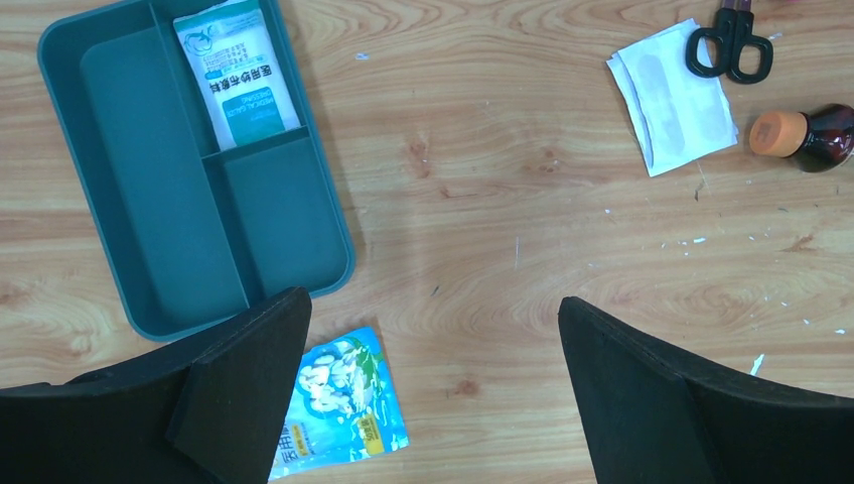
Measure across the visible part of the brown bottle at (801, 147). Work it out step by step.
Actual size: about 3.8 cm
Edge pixels: (801, 113), (801, 169)
Apparent size = 169 - 113 = 56 px
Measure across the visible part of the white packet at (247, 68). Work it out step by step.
Actual size: about 5.7 cm
Edge pixels: (198, 85), (276, 59)
Apparent size = sqrt((276 - 198)^2 + (85 - 59)^2) = 82 px
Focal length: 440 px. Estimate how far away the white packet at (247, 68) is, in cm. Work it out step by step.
Depth = focal length * actual size / apparent size = 440 * 5.7 / 82 = 30.6 cm
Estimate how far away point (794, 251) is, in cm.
31.1
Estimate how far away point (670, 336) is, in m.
0.314
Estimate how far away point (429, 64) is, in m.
0.303
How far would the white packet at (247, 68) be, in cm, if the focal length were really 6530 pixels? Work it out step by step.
Depth = focal length * actual size / apparent size = 6530 * 5.7 / 82 = 453.9 cm
